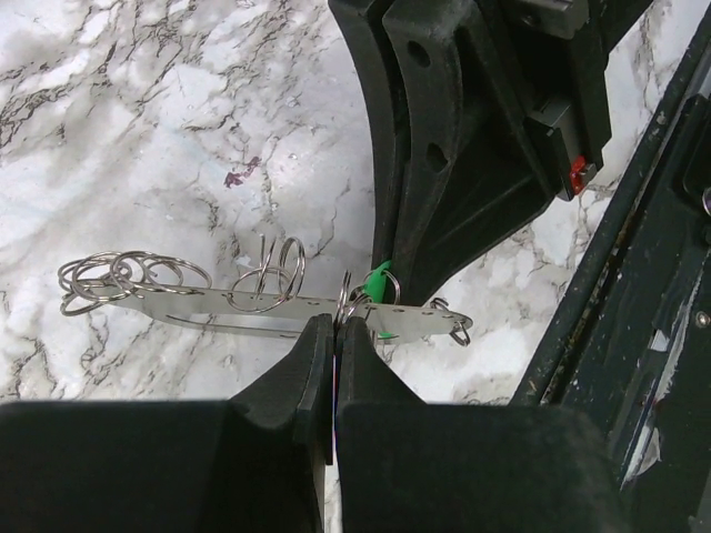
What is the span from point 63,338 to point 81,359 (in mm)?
13

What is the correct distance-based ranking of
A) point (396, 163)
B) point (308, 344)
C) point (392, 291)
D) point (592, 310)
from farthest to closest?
point (592, 310) → point (392, 291) → point (396, 163) → point (308, 344)

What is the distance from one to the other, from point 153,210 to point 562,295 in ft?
0.845

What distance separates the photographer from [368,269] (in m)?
0.253

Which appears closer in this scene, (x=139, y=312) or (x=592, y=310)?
(x=139, y=312)

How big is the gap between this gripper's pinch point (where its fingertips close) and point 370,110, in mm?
76

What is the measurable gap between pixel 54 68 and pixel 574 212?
0.330 metres

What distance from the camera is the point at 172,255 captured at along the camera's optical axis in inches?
8.76

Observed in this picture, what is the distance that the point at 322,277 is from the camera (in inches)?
9.62

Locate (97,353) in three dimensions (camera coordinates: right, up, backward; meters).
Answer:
(-0.124, -0.039, -0.204)

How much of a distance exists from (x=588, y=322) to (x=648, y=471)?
0.336 feet

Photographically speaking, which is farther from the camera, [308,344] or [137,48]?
[137,48]

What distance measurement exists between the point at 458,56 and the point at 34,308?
21.1 centimetres

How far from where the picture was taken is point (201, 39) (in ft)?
0.821

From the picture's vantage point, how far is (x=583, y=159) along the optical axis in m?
0.154

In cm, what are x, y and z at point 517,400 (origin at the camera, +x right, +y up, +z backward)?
(9.8, -8.0, -26.9)

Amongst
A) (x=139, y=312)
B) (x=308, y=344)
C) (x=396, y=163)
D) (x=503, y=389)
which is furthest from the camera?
(x=503, y=389)

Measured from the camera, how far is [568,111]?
0.427 feet

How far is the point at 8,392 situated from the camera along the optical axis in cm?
19.1

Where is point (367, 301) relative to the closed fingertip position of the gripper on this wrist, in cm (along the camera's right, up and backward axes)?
(1.0, 0.7, -2.3)

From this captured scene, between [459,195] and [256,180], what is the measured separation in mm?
128

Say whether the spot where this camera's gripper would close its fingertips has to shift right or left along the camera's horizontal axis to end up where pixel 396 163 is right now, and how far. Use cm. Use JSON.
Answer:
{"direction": "right", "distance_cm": 2.0}

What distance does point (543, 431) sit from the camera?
0.032 m

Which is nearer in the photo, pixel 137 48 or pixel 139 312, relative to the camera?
pixel 139 312

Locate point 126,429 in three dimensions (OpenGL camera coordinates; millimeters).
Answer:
(-17, -12, -32)

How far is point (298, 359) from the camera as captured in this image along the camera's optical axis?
0.332 ft

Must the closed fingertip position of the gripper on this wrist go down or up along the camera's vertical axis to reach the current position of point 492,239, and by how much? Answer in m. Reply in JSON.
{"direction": "up", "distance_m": 0.032}
